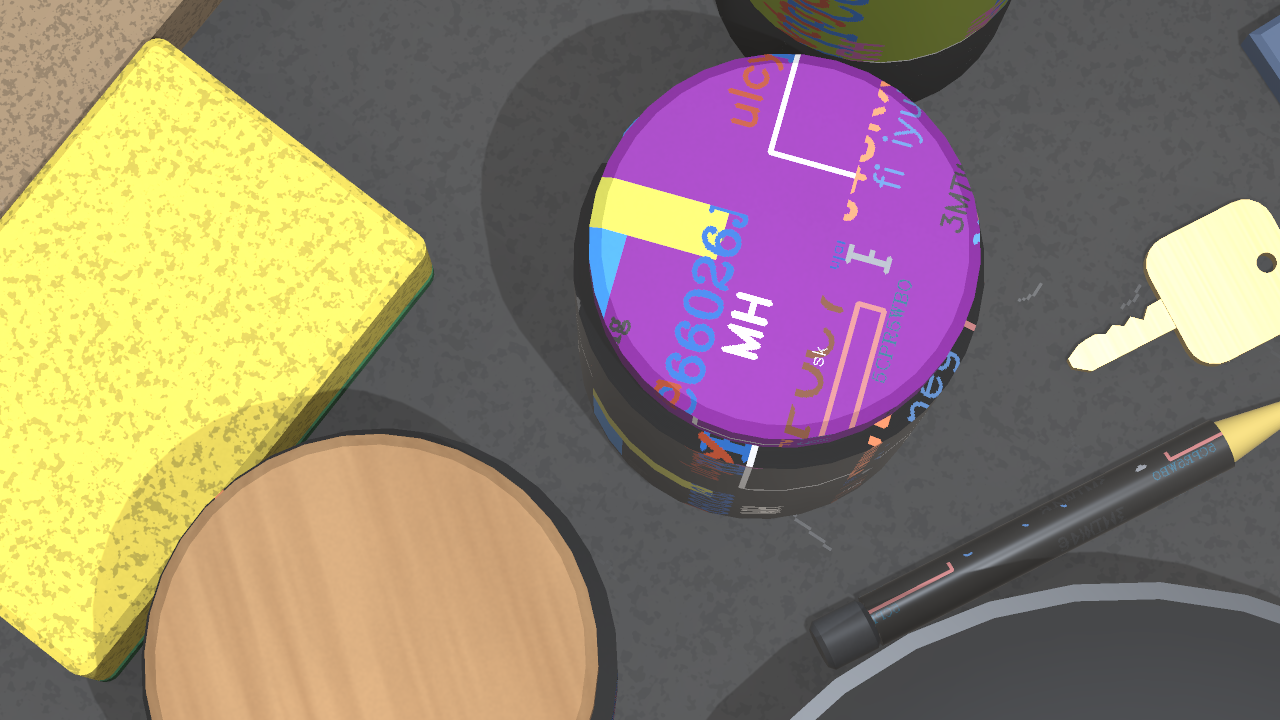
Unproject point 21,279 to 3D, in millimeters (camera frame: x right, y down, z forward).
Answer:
(-114, -15, 583)

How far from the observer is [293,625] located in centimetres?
50.9

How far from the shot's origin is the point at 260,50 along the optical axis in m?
0.62

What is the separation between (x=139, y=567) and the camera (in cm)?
57.5

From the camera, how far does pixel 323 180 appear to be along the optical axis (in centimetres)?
58.6

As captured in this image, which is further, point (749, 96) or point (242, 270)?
point (242, 270)

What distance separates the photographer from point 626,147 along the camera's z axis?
1.659 feet

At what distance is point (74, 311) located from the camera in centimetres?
58.2

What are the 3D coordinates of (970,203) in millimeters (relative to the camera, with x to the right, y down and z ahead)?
(53, -25, 505)

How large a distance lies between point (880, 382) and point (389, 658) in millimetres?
91

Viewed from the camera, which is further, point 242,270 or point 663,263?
point 242,270

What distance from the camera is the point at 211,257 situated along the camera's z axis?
0.58 meters

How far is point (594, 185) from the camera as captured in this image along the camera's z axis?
0.52 meters

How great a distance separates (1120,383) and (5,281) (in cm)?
21.3

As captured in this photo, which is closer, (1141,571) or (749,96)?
(749,96)

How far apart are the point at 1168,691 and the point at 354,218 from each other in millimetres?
173

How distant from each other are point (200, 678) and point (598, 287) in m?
0.09
